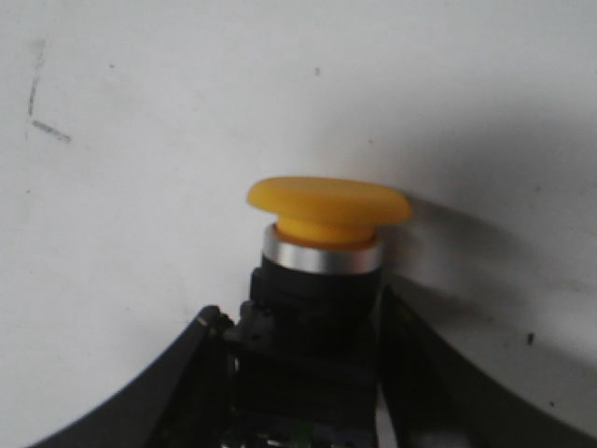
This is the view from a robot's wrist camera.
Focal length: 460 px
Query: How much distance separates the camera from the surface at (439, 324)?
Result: 12.5 centimeters or so.
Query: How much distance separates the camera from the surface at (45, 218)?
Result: 16.1 centimeters or so.
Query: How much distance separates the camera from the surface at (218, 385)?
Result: 7.8 centimeters or so.
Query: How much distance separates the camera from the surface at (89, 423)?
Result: 6.8 centimeters or so.
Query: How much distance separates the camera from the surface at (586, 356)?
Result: 11.5 centimeters or so.
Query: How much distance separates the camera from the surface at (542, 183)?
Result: 11.3 centimeters or so.
